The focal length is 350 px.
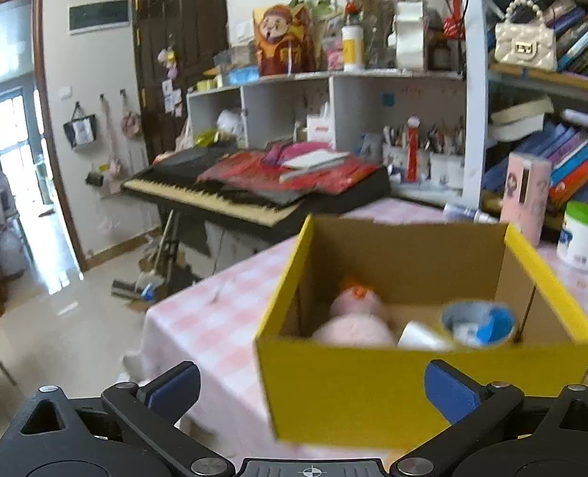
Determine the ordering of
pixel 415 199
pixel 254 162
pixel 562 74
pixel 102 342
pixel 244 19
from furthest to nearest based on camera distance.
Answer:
pixel 102 342 > pixel 244 19 > pixel 254 162 > pixel 415 199 > pixel 562 74

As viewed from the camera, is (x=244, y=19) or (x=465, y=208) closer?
(x=465, y=208)

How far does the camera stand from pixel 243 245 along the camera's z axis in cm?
137.1

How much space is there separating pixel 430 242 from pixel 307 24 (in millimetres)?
854

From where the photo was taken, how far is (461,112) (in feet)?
2.79

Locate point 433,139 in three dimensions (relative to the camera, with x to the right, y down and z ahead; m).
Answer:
(0.360, -0.269, 0.849)

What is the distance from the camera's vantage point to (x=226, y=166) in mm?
942

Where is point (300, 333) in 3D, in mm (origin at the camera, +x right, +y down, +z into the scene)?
(6, 90, 325)

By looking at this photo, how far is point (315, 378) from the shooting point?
210 millimetres

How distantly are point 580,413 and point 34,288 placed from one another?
2933mm

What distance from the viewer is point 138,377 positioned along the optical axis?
119.5cm

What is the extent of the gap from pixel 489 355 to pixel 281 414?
151 millimetres

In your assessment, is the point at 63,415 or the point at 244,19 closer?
the point at 63,415

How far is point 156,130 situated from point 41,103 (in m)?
0.88

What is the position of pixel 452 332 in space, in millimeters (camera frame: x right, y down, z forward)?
(166, 96, 335)

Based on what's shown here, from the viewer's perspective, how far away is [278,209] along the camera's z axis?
716 mm

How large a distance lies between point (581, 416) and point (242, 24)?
5.400 ft

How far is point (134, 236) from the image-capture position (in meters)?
2.50

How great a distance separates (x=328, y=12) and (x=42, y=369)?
6.411ft

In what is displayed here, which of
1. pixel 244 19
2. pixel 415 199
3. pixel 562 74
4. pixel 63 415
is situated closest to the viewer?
pixel 63 415

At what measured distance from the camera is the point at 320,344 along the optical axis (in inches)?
7.77

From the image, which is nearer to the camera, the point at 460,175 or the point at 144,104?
the point at 460,175

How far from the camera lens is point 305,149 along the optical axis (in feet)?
3.08
